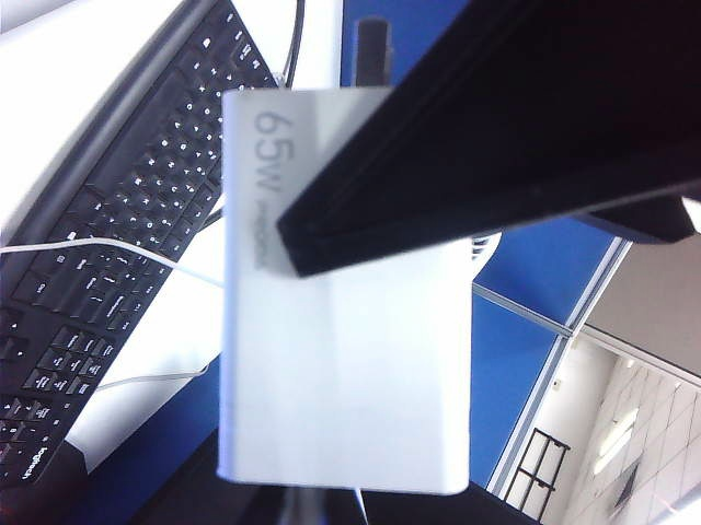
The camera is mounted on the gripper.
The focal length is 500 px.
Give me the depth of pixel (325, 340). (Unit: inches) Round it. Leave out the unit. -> 3
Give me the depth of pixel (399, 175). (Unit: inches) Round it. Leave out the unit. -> 3
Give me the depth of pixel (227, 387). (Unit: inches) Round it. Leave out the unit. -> 3
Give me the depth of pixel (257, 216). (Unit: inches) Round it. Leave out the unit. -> 3
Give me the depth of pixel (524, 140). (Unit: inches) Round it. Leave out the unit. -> 3
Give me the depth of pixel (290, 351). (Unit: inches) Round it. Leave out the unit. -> 3
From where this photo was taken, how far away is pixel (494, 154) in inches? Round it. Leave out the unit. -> 3
